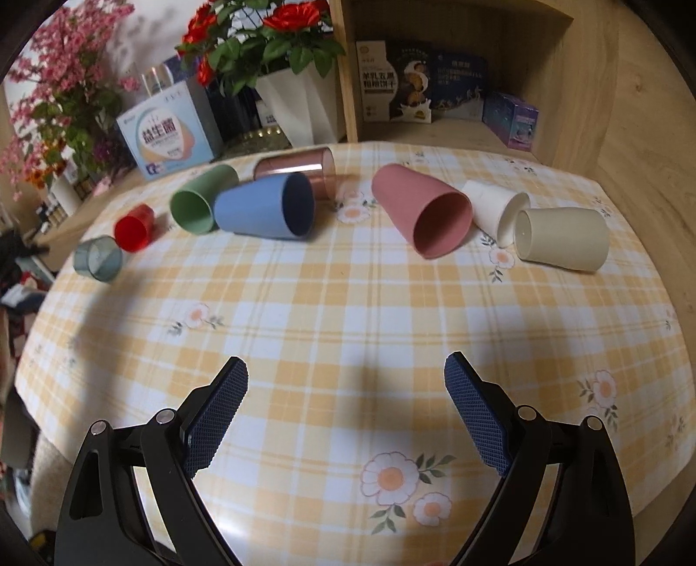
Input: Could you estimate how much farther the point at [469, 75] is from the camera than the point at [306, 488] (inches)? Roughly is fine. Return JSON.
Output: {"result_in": 13}
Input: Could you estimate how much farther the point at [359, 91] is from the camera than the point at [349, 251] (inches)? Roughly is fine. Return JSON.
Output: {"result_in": 8}
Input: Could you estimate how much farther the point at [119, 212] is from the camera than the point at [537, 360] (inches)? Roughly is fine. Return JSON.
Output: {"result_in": 11}
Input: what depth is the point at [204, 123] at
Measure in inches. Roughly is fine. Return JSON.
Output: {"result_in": 19}
